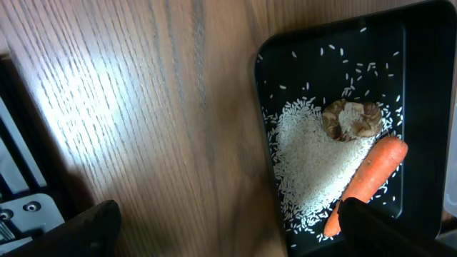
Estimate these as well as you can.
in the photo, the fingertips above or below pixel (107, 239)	above
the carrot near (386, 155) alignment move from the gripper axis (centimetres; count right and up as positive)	16, -6
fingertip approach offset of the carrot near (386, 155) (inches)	5
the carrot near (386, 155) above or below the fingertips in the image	above
